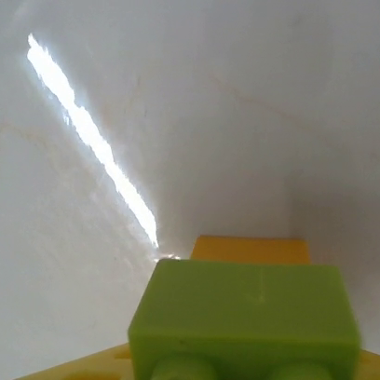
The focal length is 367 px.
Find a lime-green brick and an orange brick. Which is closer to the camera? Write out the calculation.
Lime-green brick: pixel (247, 319), depth ≈ 5.8 cm
Orange brick: pixel (251, 248), depth ≈ 10.2 cm
Comparison: 5.8 < 10.2
Closer: lime-green brick
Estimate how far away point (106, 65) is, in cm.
8.8
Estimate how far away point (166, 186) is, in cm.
10.1
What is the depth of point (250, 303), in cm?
6.1
